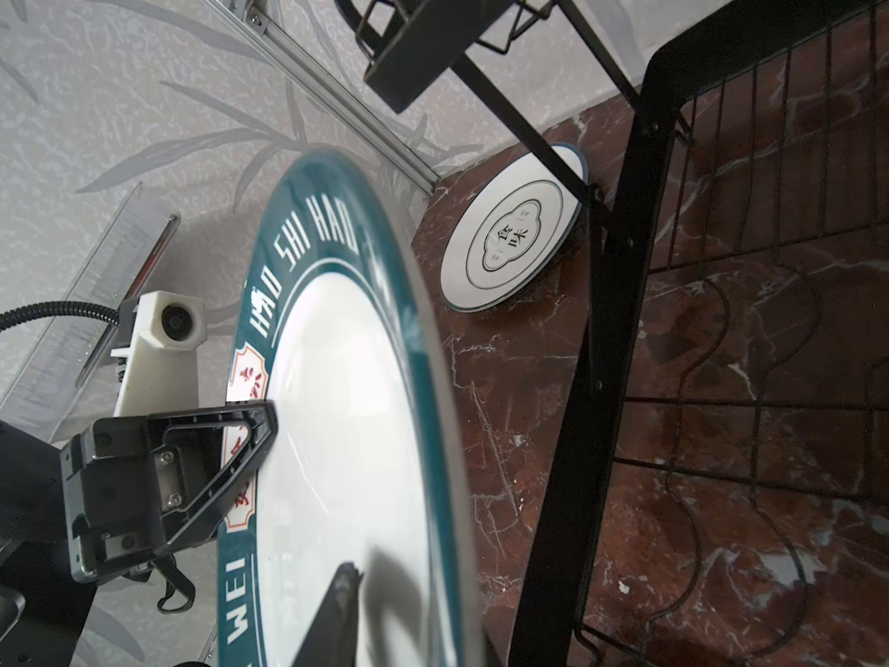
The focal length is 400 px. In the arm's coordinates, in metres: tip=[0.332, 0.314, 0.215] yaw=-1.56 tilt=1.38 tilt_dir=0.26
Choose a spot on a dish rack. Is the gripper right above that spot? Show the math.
Dish rack: at (754, 501)
Where the gripper would land: (393, 579)
Error right in the picture ≈ 0.046 m
Error up in the picture ≈ 0.067 m
Picture right, in the arm's axes = (cos(yaw), sin(yaw)) = (cos(-1.56), sin(-1.56)) = (0.011, -1.000)
Picture up, in the arm's axes = (-sin(yaw), cos(yaw)) = (1.000, 0.011)
Move = error right × picture right + error up × picture up = 0.046 × (0.011, -1.000) + 0.067 × (1.000, 0.011) = (0.068, -0.045) m
Goal = tip + move = (0.332, 0.314) + (0.068, -0.045) = (0.400, 0.269) m
Length of the move = √(0.068² + (-0.045)²) = 0.082 m
Lined up (within 0.02 m)? 0.082 ≥ 0.02, so no
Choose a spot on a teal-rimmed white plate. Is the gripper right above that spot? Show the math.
Teal-rimmed white plate: at (312, 493)
Where the gripper would land: (393, 579)
Error right in the picture ≈ -0.049 m
Error up in the picture ≈ 0.040 m
Picture right, in the arm's axes = (cos(yaw), sin(yaw)) = (cos(-1.56), sin(-1.56)) = (0.011, -1.000)
Picture up, in the arm's axes = (-sin(yaw), cos(yaw)) = (1.000, 0.011)
Move = error right × picture right + error up × picture up = -0.049 × (0.011, -1.000) + 0.040 × (1.000, 0.011) = (0.039, 0.049) m
Goal = tip + move = (0.332, 0.314) + (0.039, 0.049) = (0.371, 0.363) m
Length of the move = √(0.039² + 0.049²) = 0.063 m
Lined up (within 0.02 m)? 0.063 ≥ 0.02, so no
